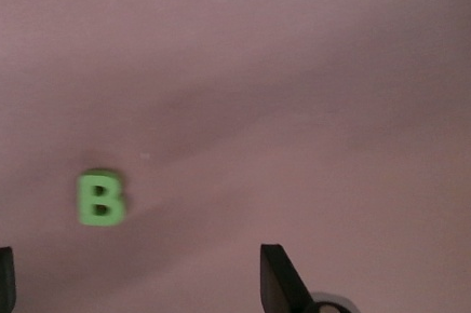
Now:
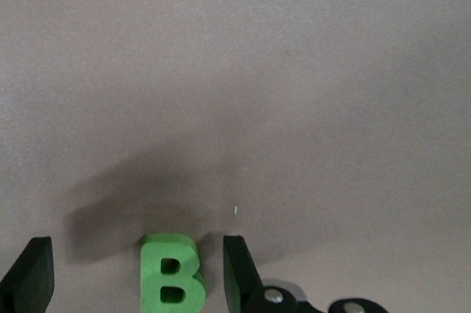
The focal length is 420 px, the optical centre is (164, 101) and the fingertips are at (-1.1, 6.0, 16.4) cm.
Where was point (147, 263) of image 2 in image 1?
[82, 189]
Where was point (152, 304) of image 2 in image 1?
[87, 216]
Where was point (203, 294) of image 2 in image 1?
[124, 209]
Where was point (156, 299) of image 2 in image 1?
[89, 213]
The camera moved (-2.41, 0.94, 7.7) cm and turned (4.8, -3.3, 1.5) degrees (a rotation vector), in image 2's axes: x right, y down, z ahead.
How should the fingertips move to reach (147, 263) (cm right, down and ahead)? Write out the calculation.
In image 1: (82, 189)
Lens distortion: small
Corrected for the turn = (82, 189) rotated by (-4.8, 3.3, -1.5) degrees = (108, 227)
Shift in x = 108 − 147 = -39 px
Pixels from centre = 108 − 164 = -56 px
Depth = (focal length × move right − pixels from centre × move ahead) ÷ shift = (420 × (-2.41) − (-56) × 7.7) ÷ (-39) = (-1012.2 − (-431.2)) ÷ (-39) = -581 ÷ (-39) = 14.9 cm
Right of the camera = (x − centre x) × depth ÷ focal length = (147 − 164) × 14.9 ÷ 420 = -0.6 cm
Down from the camera = (y − centre y) × depth ÷ focal length = (263 − 101) × 14.9 ÷ 420 = 5.7 cm
From the fingertips = (right, down, depth) − fingertips = (-0.6, 5.7, 14.9) − (-1.1, 6.0, 16.4) = (0.5, -0.3, -1.5) cm
Between the fingers? yes
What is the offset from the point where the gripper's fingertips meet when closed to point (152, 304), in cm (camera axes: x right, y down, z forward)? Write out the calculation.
In image 1: (87, 216)
Lens distortion: small
Corrected for the turn = (87, 216) rotated by (-4.8, 3.3, -1.5) degrees = (114, 255)
Shift in y = 255 − 304 = -49 px
Pixels from centre = 255 − 101 = 154 px
Depth = (focal length × move down − pixels from centre × move ahead) ÷ shift = (420 × 0.94 − 154 × 7.7) ÷ (-49) = (394.8 − 1185.8) ÷ (-49) = -791 ÷ (-49) = 16.1 cm
Right of the camera = (x − centre x) × depth ÷ focal length = (152 − 164) × 16.1 ÷ 420 = -0.5 cm
Down from the camera = (y − centre y) × depth ÷ focal length = (304 − 101) × 16.1 ÷ 420 = 7.8 cm
From the fingertips = (right, down, depth) − fingertips = (-0.5, 7.8, 16.1) − (-1.1, 6.0, 16.4) = (0.6, 1.8, -0.3) cm
Between the fingers? no
